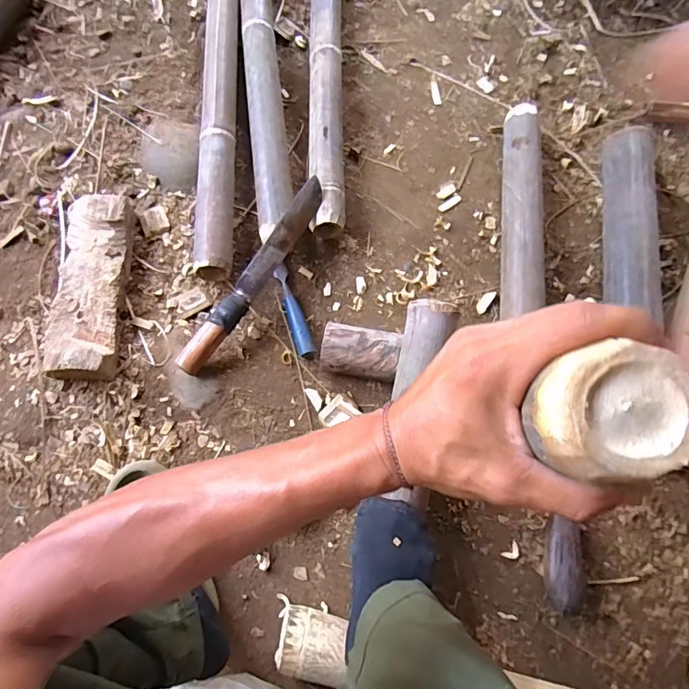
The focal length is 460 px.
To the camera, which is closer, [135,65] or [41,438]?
[41,438]

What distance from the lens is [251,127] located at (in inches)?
29.74

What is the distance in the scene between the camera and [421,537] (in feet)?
1.77

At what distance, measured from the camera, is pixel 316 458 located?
248 mm

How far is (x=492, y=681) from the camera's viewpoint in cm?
27.6

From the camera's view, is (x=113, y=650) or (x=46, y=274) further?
(x=46, y=274)

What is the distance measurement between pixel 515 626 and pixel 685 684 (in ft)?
0.65

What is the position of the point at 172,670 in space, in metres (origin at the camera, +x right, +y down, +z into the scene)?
(-0.182, 0.343, 0.456)

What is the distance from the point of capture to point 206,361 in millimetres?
644

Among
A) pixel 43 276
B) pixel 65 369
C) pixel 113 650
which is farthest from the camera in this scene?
pixel 43 276

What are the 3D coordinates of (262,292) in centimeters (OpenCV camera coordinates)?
(-13.5, -8.3, 72.8)

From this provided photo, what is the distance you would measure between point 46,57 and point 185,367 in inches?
27.66

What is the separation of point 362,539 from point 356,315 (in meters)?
0.33

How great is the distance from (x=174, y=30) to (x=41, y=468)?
2.773ft

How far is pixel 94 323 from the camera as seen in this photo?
2.133 ft

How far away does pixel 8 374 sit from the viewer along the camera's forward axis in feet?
2.12

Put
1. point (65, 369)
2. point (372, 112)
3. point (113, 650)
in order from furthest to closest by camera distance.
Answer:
point (372, 112)
point (65, 369)
point (113, 650)

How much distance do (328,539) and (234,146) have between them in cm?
63.0

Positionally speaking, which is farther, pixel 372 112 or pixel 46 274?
pixel 372 112

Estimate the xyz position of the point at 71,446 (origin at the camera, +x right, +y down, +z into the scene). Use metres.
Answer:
(-0.405, 0.151, 0.634)

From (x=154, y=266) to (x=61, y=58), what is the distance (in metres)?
0.49

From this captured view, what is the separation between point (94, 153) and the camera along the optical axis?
763 millimetres

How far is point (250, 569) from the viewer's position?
0.61m
